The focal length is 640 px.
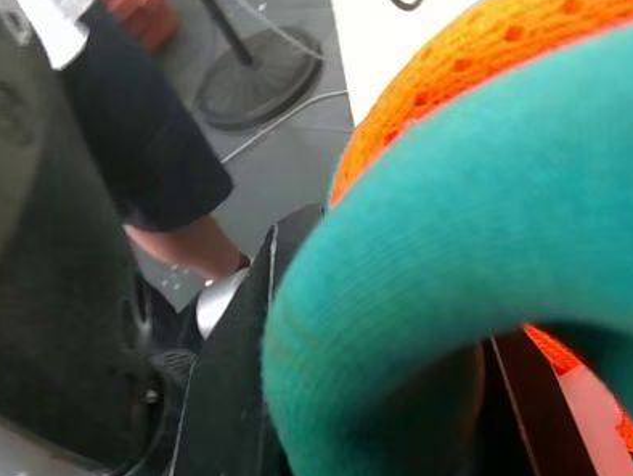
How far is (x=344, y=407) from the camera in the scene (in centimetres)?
5.5

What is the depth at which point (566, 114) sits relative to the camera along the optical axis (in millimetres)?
44

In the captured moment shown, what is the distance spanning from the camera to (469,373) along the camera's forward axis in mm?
62

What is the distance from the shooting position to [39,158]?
0.732 ft

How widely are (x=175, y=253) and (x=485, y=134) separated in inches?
33.29

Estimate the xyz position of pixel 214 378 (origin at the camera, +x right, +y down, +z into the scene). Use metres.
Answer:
(-0.011, 0.015, 0.068)

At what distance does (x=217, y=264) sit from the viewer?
2.990 ft

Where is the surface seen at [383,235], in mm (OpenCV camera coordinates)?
(5, 0, 50)

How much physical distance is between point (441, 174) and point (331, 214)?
11 millimetres

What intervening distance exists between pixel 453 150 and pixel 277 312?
0.83 inches

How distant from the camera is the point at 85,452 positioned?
236 millimetres

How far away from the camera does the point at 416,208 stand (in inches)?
1.93

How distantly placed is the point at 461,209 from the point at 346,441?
2.4 centimetres

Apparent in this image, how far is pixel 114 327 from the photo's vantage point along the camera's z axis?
26.6 cm

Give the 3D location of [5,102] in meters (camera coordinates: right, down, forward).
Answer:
(-0.107, -0.047, 0.213)

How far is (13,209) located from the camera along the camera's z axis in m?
0.202

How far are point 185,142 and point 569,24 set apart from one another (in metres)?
0.724
